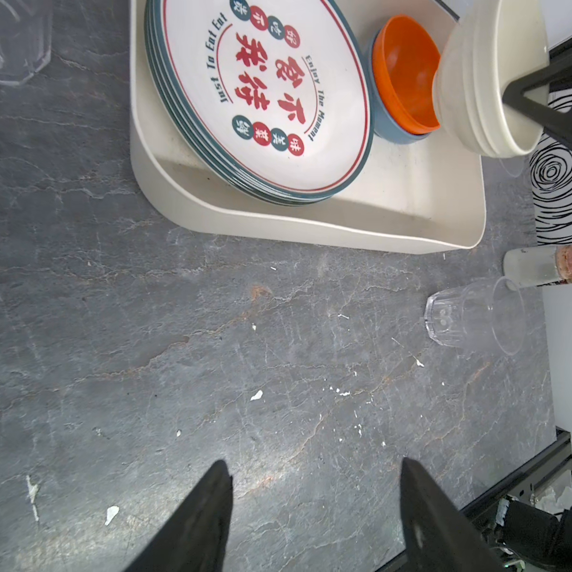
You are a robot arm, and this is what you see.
[request] Euclidean distance, fingertips → the orange bowl at pixel (404, 52) in cm?
[reply] 41.2
[request] How far forward is the blue bowl at pixel (385, 126), measured from the fingertips along where the gripper points in cm?
[reply] 31.8
[request] The gripper should point straight at the blue bowl at pixel (385, 126). How far must it move in each in-plane direction in cm? Count right and up as positive.
[reply] +7.8, +8.2
